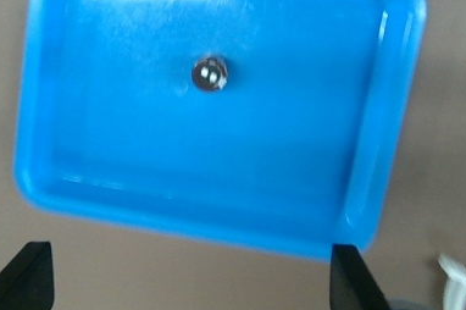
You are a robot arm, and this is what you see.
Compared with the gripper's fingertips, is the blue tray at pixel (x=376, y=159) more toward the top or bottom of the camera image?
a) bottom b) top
b
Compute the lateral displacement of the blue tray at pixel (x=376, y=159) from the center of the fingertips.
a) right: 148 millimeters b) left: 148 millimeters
a
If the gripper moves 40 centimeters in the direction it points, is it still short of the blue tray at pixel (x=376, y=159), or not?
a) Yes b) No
b
